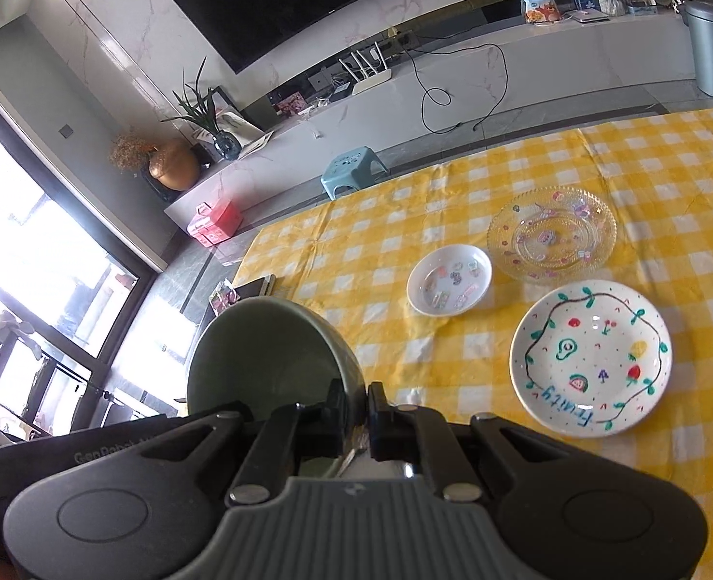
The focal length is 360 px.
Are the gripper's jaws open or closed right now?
Closed on the bowl's rim
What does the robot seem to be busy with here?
It seems to be moving a grey-green bowl over a table set with plates.
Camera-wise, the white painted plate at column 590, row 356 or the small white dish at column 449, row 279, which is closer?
The white painted plate.
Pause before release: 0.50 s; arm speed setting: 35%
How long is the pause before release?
The pause before release is 0.50 s.
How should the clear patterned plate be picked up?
Gently, by its rim
